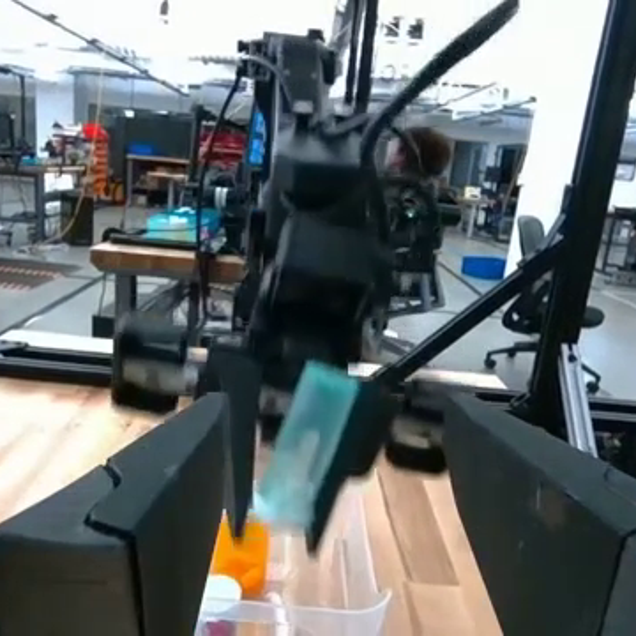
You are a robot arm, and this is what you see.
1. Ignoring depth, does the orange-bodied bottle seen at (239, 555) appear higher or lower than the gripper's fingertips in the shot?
lower
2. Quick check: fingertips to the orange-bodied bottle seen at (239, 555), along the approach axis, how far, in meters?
roughly 0.233 m
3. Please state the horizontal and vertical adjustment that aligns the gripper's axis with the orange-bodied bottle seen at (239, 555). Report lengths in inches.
left by 2.0 in / down by 9.6 in
